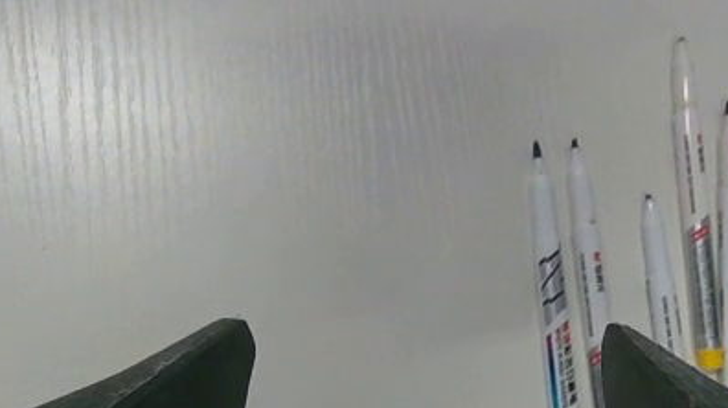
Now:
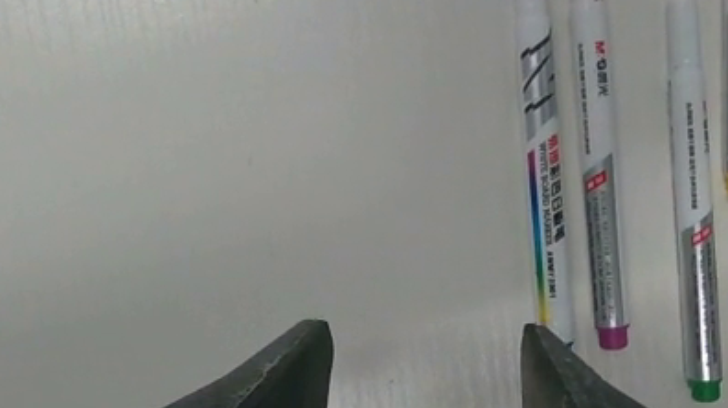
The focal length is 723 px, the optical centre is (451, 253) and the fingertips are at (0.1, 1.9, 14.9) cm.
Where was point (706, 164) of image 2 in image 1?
[680, 343]
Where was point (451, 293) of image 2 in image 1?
out of view
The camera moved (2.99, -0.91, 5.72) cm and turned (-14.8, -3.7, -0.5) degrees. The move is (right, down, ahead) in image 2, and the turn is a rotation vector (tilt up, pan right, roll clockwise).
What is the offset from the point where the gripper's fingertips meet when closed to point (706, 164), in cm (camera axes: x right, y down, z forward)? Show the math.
Match in image 1: (680, 343)
Lens distortion: small
Without the rotation = (680, 343) rotated by (14.8, 3.7, 0.5) degrees = (733, 157)
Parallax in x = 733 - 706 = 27 px
Pixels from centre = 733 - 451 = 282 px
Depth = (focal length × move right - pixels from centre × move ahead) / parallax = (723 × 2.99 - 282 × 5.72) / 27 = (2161.77 - 1613.04) / 27 = 548.73 / 27 = 20.3 cm
Right of the camera = (x - centre x) × depth / focal length = (706 - 451) × 20.3 / 723 = 7.2 cm
Down from the camera = (y - centre y) × depth / focal length = (164 - 253) × 20.3 / 723 = -2.5 cm
Offset = (right, down, depth) - fingertips = (7.2, -2.5, 20.3) - (0.1, 1.9, 14.9) = (7.1, -4.4, 5.4) cm
Is that point where the fingertips would close? no
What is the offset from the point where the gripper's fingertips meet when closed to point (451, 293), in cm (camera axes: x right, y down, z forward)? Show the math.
Match in image 1: out of view, so can't triangulate
Estimated depth ≈ 21.0 cm
Right of the camera = (x - centre x) × depth / focal length = (451 - 451) × 21.0 / 723 = 0.0 cm
Down from the camera = (y - centre y) × depth / focal length = (293 - 253) × 21.0 / 723 = 1.2 cm
Offset = (right, down, depth) - fingertips = (0.0, 1.2, 21.0) - (0.1, 1.9, 14.9) = (-0.1, -0.7, 6.1) cm
Is that point where the fingertips would close? no
